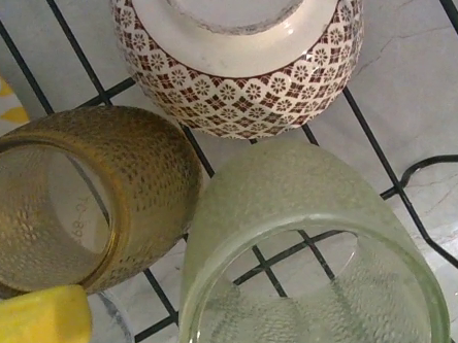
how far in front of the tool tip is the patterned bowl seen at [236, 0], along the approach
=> Approximately 2.7 inches.
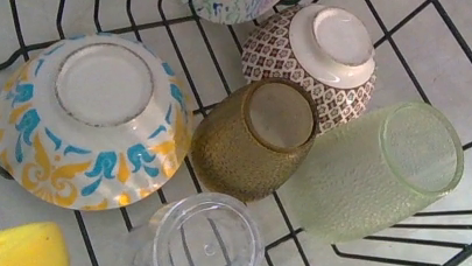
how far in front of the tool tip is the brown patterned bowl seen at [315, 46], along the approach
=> Approximately 9.4 inches.
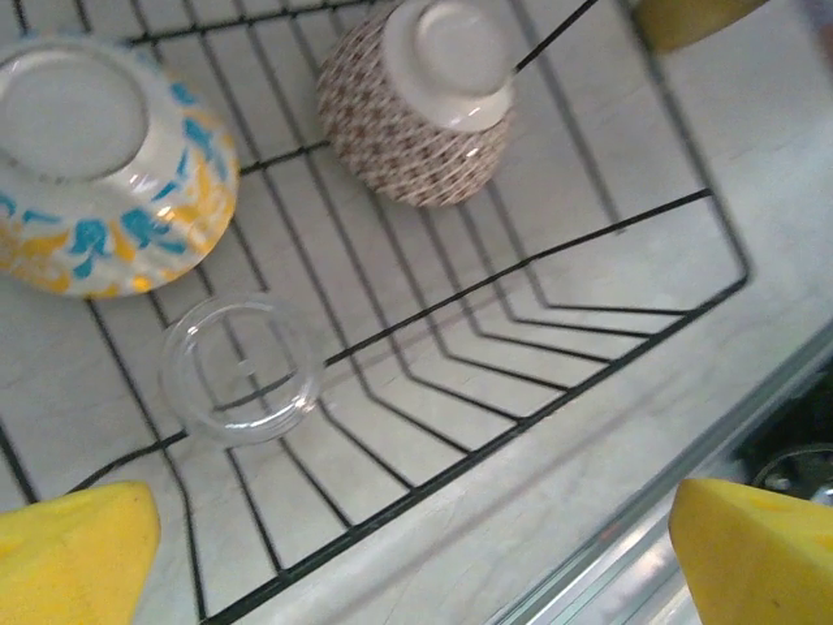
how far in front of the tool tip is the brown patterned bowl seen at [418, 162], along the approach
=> Approximately 8.0 inches.
